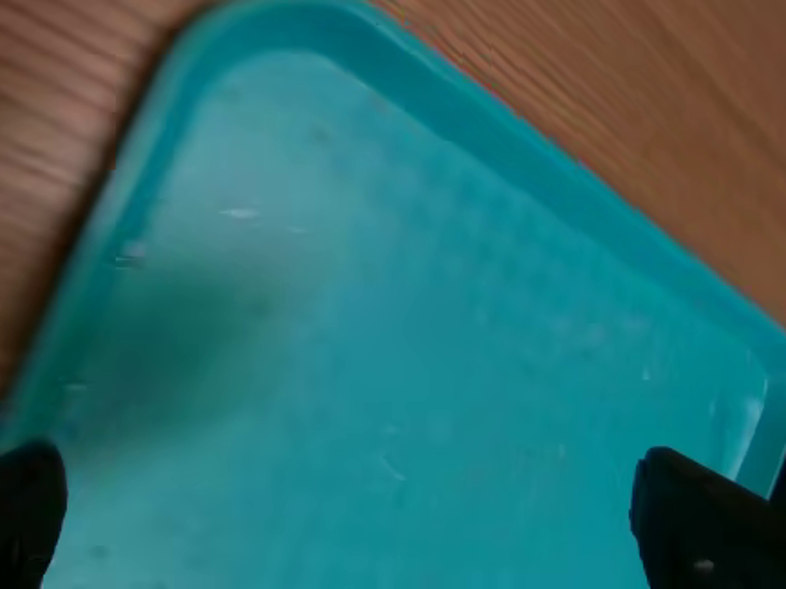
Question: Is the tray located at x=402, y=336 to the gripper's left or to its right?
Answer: Hmm, right.

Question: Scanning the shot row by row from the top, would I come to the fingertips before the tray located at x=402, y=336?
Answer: No.

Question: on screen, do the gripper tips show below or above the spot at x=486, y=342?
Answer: The gripper tips appear below the spot at x=486, y=342 in the photo.

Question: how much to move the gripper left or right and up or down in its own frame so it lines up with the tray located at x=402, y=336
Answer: The gripper should go 1.9 cm right and 4.5 cm down.

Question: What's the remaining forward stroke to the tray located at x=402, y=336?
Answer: Close to 10.9 cm.

